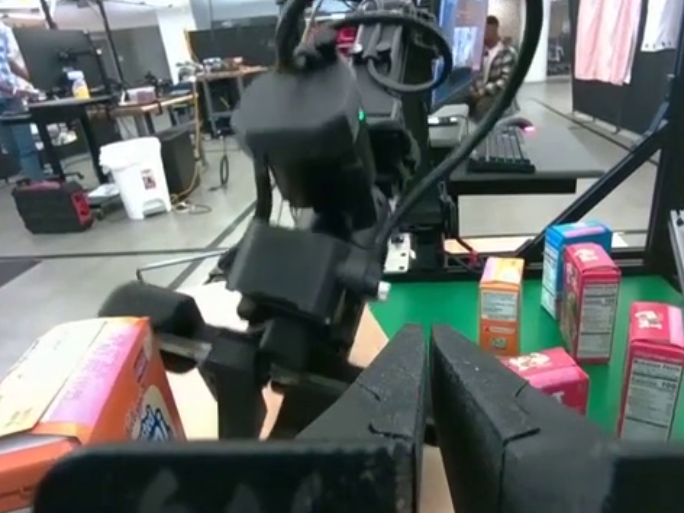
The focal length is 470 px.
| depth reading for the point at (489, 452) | 6.2 centimetres |
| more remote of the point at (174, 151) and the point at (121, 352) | the point at (174, 151) |
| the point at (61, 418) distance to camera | 14.0 centimetres |
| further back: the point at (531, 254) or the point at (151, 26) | the point at (151, 26) |
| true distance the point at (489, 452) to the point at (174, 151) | 462.7 centimetres |
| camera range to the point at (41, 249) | 360.4 centimetres |
